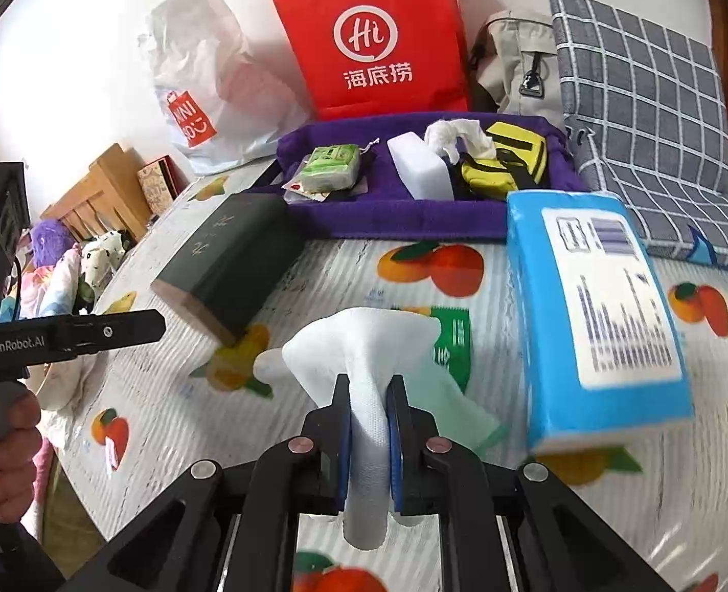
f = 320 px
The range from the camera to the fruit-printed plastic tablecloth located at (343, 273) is 0.260 m.
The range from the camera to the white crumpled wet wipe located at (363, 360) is 0.117 m.
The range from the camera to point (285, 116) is 0.422 m.
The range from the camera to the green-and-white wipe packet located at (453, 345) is 0.196 m.
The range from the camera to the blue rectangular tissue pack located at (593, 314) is 0.121 m.
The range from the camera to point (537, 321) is 0.132 m.
